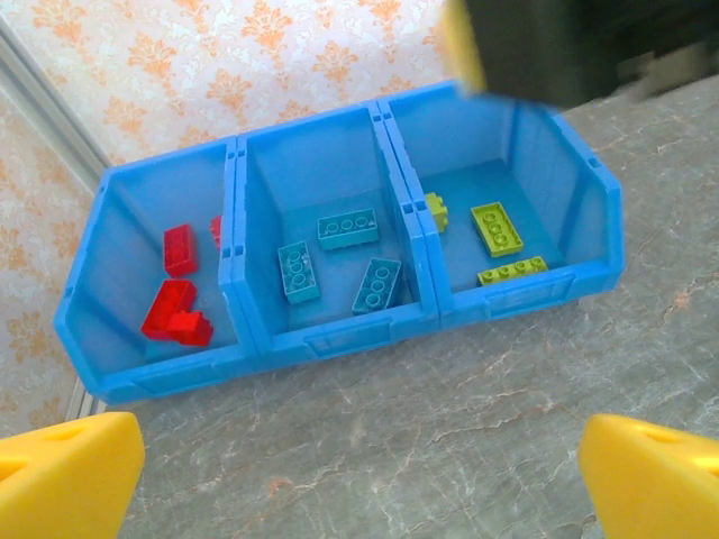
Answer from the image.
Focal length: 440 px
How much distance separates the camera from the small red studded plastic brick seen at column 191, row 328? 0.422 m
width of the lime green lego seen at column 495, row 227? 0.033 m
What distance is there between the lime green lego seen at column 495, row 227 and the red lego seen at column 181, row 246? 0.349 m
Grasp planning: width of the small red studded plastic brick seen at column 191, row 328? 0.043 m
